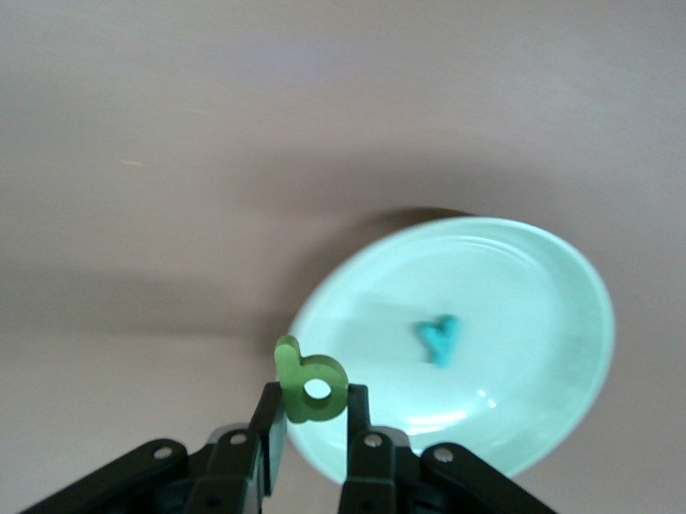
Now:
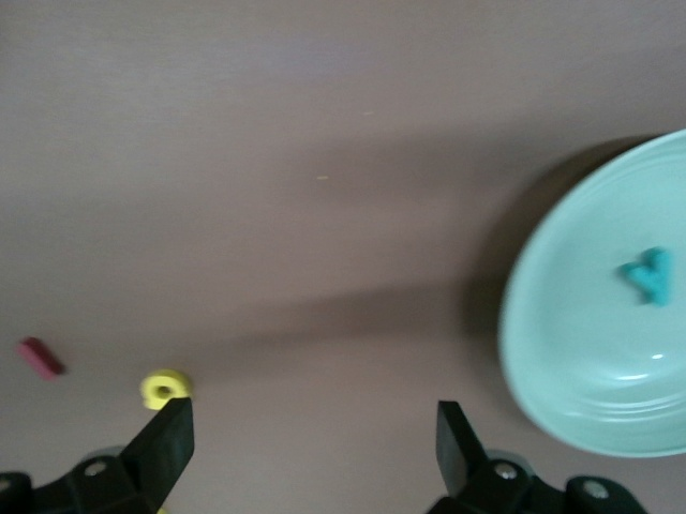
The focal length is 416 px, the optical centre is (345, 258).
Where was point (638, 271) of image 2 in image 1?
[430, 331]
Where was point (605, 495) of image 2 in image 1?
on the gripper
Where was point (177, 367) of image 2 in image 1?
out of view
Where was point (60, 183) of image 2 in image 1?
out of view
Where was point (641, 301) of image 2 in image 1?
[425, 359]
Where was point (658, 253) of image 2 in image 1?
[451, 319]
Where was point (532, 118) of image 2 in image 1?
[366, 161]
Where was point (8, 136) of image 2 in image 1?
out of view
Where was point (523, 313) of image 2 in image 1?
[314, 344]
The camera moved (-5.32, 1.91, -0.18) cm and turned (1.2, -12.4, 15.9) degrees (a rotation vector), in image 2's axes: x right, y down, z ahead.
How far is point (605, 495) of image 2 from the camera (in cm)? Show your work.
Match in image 1: it moves with the camera, so can't triangulate
Estimated depth ≈ 9.2 cm
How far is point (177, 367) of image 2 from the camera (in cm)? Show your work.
Match in image 1: out of view, so can't triangulate
Estimated depth ≈ 25.6 cm
